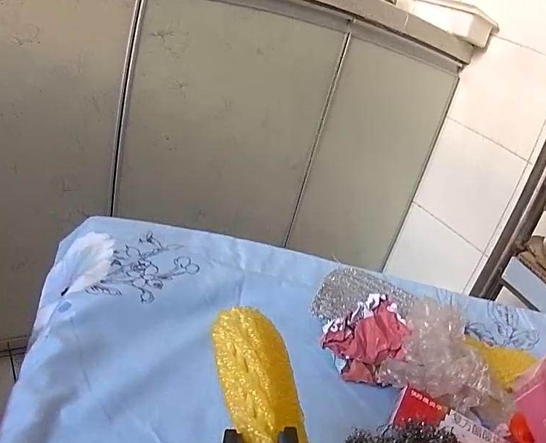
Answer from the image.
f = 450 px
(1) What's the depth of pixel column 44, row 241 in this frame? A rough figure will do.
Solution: 69cm
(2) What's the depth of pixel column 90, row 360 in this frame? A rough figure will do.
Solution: 24cm
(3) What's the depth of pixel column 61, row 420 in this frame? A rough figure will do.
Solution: 20cm
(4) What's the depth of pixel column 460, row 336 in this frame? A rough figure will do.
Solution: 25cm
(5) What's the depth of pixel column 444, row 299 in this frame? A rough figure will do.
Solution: 40cm
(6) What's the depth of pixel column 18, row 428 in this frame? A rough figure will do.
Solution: 18cm
